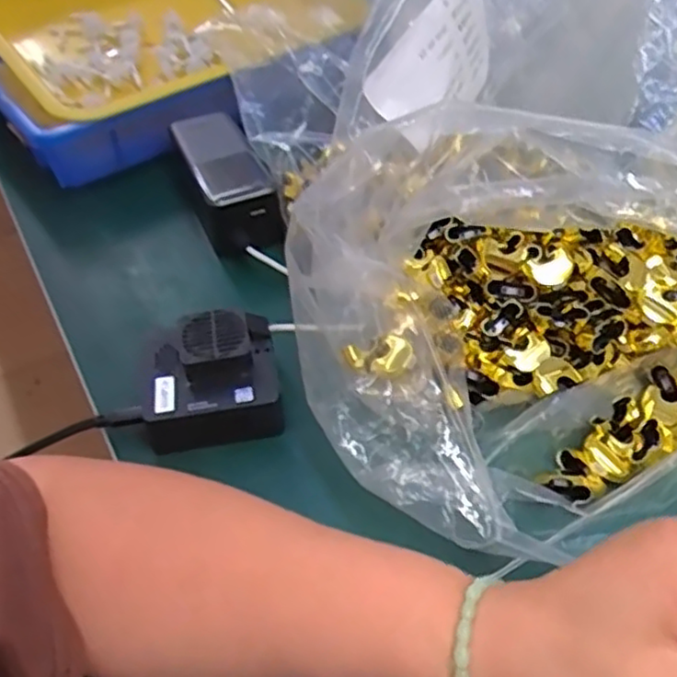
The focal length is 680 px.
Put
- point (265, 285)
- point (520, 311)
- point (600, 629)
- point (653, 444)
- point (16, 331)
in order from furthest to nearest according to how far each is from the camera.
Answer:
point (16, 331) → point (265, 285) → point (520, 311) → point (653, 444) → point (600, 629)

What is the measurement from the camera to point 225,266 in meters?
0.524

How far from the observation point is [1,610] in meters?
0.246

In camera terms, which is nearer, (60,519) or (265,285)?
(60,519)

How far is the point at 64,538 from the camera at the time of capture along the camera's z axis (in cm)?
28.8

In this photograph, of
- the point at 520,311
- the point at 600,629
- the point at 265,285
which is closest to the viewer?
the point at 600,629

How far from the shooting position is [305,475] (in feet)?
1.385

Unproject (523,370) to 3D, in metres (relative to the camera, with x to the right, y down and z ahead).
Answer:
(0.107, 0.018, 0.392)

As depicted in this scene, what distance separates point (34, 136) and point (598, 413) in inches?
18.40

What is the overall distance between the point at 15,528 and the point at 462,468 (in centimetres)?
20.1

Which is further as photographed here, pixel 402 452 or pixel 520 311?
pixel 520 311

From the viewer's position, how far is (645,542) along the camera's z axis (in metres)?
0.222

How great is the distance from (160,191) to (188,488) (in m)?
0.351

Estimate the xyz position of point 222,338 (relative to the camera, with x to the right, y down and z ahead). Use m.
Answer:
(-0.067, 0.000, 0.395)

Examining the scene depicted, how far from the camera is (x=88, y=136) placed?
0.563 metres

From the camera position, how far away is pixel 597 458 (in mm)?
368

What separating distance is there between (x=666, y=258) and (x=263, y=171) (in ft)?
0.945

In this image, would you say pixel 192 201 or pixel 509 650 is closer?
pixel 509 650

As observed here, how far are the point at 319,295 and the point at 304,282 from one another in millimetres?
13

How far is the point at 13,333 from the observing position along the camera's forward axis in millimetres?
1449

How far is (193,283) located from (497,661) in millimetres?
350

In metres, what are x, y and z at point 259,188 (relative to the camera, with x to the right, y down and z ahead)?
(-0.058, -0.111, 0.503)

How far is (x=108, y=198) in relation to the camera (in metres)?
0.593
